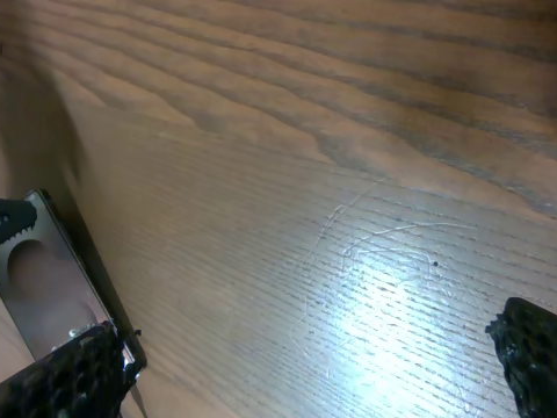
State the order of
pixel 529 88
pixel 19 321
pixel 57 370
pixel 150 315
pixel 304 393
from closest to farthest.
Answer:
1. pixel 57 370
2. pixel 529 88
3. pixel 304 393
4. pixel 150 315
5. pixel 19 321

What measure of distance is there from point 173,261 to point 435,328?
165 mm

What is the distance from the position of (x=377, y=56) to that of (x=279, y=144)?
64 mm

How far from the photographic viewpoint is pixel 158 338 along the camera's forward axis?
0.898ft

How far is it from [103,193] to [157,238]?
0.199 feet

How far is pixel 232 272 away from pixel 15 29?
270 millimetres

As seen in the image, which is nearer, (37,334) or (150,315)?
(150,315)

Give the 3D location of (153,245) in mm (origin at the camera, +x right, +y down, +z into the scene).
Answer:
(-84, 25, 260)

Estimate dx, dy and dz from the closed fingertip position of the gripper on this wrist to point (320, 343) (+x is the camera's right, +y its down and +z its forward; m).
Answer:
(0.019, 0.037, 0.106)

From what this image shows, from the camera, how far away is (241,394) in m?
0.239

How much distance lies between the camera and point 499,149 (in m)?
0.143

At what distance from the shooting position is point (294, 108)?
0.614 feet

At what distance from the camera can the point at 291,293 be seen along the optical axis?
0.673 ft

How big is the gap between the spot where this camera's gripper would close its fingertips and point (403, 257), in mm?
92

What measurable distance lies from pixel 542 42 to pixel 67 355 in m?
0.172

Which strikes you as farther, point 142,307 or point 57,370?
point 142,307

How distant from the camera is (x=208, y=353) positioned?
0.249m

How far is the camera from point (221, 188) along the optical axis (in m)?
0.220

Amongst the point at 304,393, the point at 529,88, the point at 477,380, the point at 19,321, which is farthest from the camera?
the point at 19,321

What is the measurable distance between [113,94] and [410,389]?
0.829 ft

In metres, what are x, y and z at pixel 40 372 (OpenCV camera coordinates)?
(-0.044, 0.030, 0.071)

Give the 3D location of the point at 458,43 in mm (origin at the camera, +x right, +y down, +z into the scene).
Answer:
(71, -65, 144)

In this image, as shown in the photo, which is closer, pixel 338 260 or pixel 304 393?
pixel 338 260

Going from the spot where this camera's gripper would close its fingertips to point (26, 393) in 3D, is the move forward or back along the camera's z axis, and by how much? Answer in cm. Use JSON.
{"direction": "back", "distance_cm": 2.9}

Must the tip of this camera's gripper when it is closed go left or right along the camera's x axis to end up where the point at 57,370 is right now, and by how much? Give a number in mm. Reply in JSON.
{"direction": "left", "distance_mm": 46}

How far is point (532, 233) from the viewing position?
141 mm

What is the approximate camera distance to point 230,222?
221 mm
